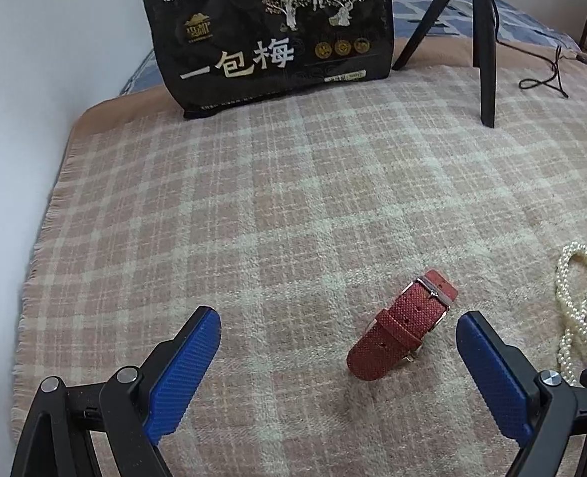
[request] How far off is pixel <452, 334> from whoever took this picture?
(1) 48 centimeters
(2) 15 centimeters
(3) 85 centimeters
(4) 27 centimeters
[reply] (2) 15 centimeters
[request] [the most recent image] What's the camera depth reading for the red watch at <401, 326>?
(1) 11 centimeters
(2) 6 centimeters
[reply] (1) 11 centimeters
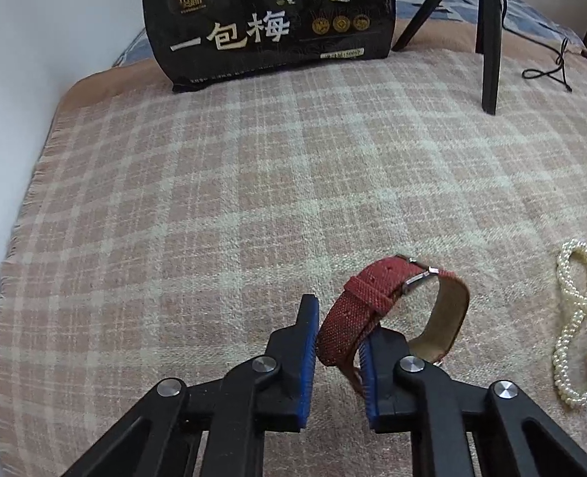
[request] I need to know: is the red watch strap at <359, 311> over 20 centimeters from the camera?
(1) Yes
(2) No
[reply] (2) No
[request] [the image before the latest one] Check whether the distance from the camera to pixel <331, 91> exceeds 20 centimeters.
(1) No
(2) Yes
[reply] (2) Yes
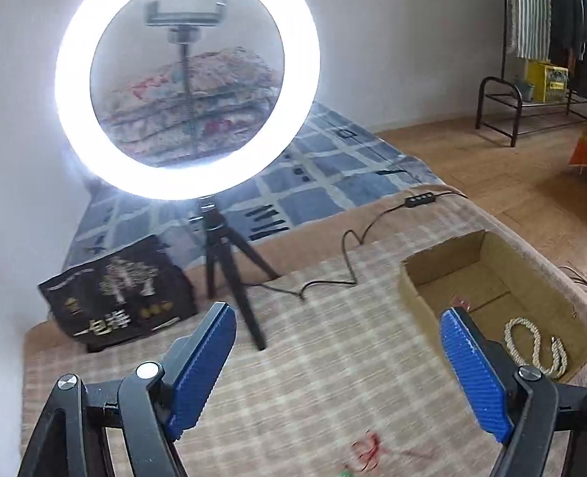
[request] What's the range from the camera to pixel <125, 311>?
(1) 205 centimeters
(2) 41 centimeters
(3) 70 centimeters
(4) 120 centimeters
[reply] (2) 41 centimeters
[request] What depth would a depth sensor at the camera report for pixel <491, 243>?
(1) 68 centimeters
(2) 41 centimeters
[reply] (2) 41 centimeters
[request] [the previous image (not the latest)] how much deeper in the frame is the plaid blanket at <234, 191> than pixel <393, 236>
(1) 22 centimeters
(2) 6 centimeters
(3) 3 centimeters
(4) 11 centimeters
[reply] (3) 3 centimeters
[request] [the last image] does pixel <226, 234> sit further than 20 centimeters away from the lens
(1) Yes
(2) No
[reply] (1) Yes
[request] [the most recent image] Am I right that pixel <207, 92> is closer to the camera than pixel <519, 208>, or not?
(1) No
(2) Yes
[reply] (2) Yes
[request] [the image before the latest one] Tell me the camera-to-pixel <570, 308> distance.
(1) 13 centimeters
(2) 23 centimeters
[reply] (1) 13 centimeters
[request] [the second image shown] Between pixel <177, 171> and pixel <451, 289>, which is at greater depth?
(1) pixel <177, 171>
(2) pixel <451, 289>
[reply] (1) pixel <177, 171>
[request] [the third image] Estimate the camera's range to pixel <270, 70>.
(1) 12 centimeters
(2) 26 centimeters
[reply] (2) 26 centimeters
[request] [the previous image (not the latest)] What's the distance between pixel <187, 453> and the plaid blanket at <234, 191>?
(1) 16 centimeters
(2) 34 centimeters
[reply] (1) 16 centimeters
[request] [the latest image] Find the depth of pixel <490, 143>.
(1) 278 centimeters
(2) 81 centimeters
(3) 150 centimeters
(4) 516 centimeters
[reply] (3) 150 centimeters
